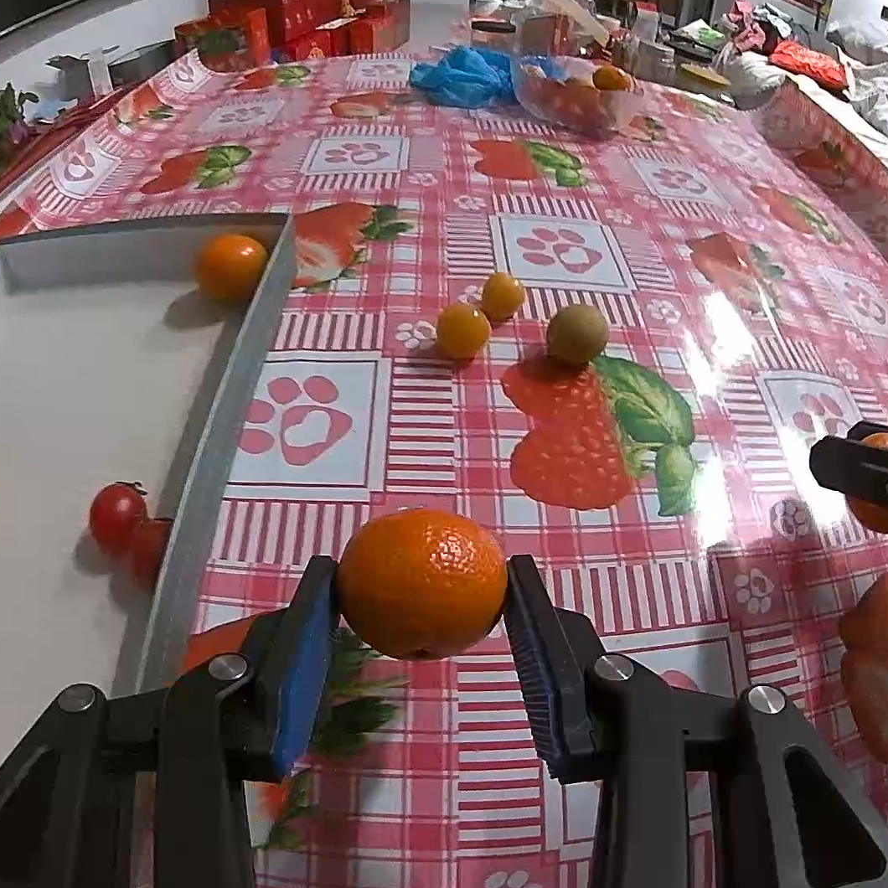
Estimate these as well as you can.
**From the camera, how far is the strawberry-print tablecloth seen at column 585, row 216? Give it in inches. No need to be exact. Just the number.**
12

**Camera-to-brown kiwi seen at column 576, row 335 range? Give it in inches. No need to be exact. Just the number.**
8

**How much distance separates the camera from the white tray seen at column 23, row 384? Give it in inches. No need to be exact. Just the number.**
8

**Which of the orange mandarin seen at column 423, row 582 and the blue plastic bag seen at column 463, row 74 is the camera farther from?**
blue plastic bag

